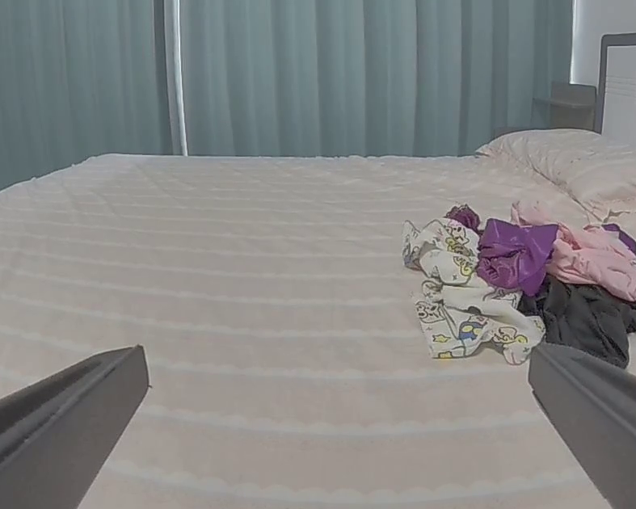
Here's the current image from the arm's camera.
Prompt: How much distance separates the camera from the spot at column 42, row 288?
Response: Approximately 0.65 meters.

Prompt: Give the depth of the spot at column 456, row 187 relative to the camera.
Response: Approximately 1.08 meters.

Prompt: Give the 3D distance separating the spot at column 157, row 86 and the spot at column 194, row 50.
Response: Approximately 0.25 meters.

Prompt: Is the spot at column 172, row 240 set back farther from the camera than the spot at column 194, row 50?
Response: Nope.

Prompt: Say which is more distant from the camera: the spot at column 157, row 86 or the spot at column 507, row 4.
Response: The spot at column 157, row 86.

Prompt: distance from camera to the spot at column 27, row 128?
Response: Approximately 1.93 meters.

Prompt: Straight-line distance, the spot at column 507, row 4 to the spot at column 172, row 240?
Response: Approximately 1.64 meters.

